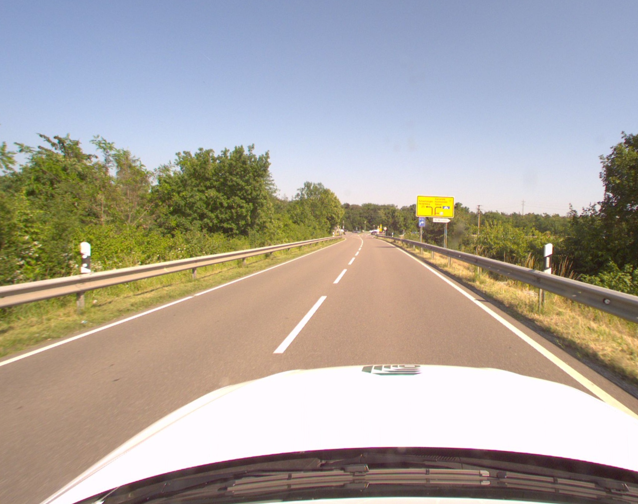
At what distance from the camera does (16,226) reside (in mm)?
9139

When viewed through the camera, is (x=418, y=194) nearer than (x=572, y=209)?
No

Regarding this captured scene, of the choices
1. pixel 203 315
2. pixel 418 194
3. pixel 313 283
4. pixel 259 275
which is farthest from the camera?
pixel 418 194

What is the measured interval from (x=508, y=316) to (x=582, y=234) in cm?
923

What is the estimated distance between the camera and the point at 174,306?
8395 mm

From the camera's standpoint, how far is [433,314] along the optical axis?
6.16 metres

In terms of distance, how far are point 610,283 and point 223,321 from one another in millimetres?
9213

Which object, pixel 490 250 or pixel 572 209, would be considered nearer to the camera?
pixel 572 209

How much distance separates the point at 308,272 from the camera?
550 inches

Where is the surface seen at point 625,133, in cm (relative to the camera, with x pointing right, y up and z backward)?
(1011, 386, -1001)

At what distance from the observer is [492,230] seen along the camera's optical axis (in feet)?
67.0

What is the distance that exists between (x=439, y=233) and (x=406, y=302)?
33.6 metres

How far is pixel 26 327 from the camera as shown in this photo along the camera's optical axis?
666 centimetres

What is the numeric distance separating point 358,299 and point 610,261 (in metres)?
8.70

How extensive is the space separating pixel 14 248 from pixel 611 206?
15.5m

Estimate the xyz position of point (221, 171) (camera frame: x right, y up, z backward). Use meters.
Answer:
(-6.60, 5.64, -26.58)

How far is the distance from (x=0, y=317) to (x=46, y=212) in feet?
9.67

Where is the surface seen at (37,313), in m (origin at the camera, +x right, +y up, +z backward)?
(-5.64, -1.21, -8.74)

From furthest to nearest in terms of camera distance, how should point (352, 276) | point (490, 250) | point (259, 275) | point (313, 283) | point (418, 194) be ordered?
point (418, 194) → point (490, 250) → point (259, 275) → point (352, 276) → point (313, 283)

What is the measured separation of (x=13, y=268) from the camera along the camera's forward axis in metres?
8.15

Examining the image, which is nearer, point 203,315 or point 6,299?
point 6,299

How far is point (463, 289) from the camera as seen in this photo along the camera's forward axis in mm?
8460

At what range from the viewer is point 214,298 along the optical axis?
29.6ft
